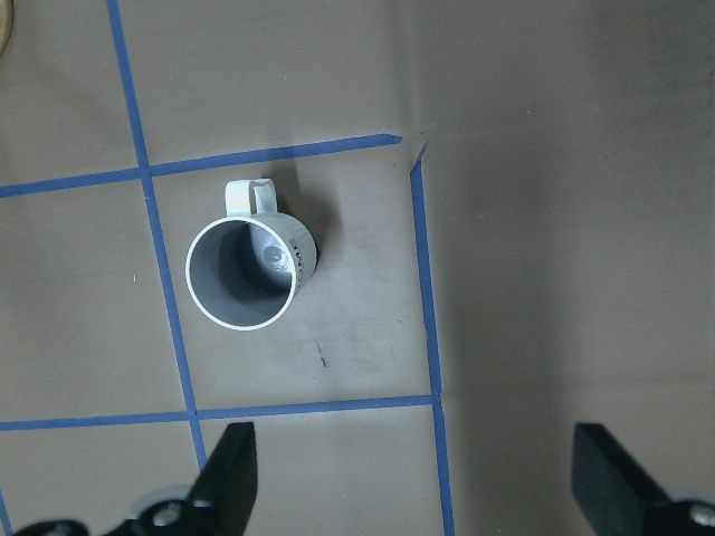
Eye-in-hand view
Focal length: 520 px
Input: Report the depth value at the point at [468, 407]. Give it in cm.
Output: 47.7 centimeters
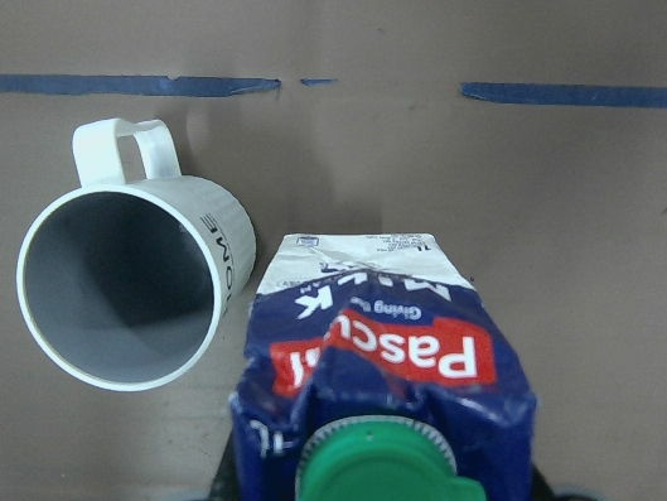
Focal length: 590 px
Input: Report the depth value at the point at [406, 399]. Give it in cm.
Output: 11.5 centimeters
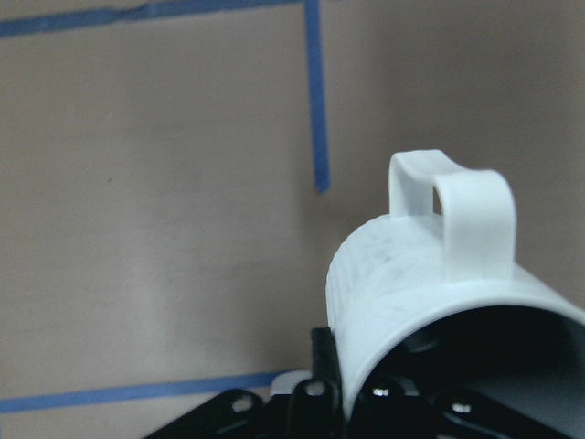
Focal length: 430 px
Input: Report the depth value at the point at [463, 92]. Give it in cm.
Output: 27.4 centimeters
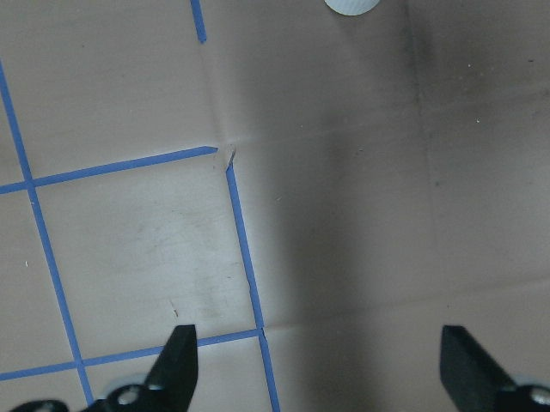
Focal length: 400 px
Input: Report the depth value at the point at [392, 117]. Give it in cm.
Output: 46.9 centimeters
